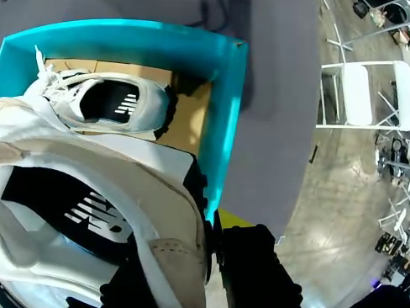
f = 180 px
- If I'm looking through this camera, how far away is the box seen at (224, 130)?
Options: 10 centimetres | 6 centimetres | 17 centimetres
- 17 centimetres
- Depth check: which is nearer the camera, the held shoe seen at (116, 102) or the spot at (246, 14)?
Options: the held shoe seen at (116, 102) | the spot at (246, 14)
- the held shoe seen at (116, 102)
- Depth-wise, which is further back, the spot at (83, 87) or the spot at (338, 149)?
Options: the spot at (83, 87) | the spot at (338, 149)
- the spot at (338, 149)
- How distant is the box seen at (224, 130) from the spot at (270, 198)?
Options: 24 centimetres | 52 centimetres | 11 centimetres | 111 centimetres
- 24 centimetres
